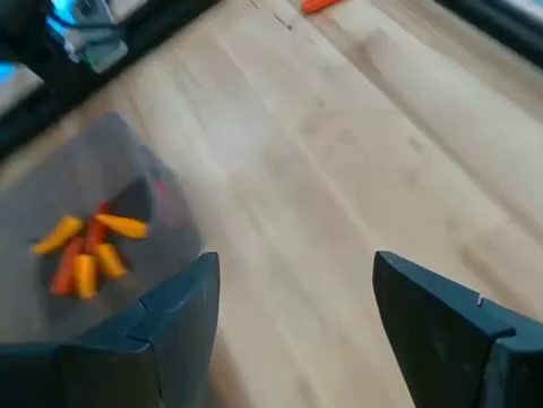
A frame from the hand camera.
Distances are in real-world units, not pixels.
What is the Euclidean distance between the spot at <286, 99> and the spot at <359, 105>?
72mm
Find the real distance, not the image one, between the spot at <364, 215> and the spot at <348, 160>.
52mm
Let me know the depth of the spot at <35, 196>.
357mm
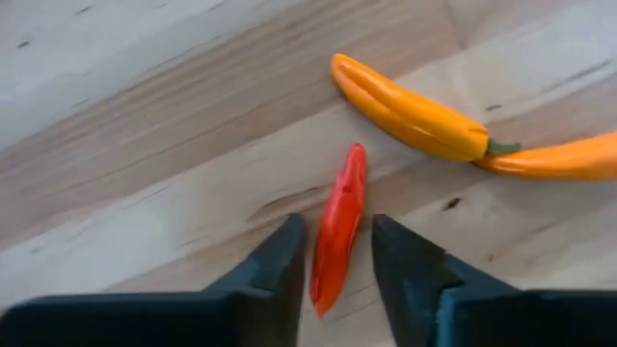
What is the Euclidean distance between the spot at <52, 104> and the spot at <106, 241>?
48mm
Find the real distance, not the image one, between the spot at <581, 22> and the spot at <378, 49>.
66mm
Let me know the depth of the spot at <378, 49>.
100mm
